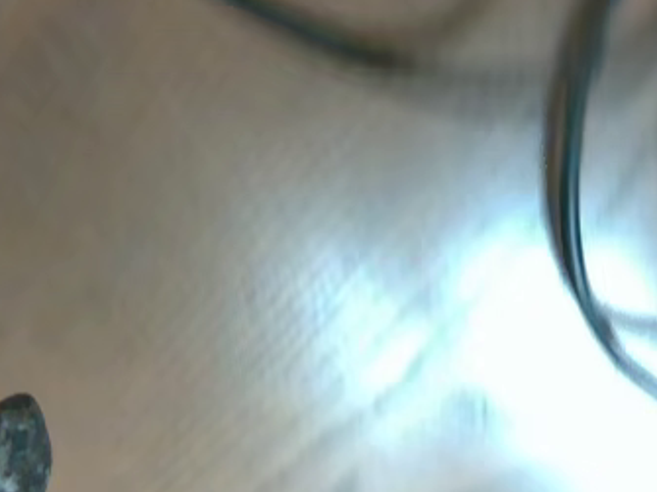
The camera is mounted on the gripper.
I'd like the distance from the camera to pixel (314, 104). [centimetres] 18.3 cm
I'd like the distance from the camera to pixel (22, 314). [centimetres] 21.9 cm
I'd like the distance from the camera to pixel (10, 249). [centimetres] 20.8 cm
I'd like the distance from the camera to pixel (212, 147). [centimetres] 18.9 cm
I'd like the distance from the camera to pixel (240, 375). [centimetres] 22.6 cm
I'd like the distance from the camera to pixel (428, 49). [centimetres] 17.4 cm
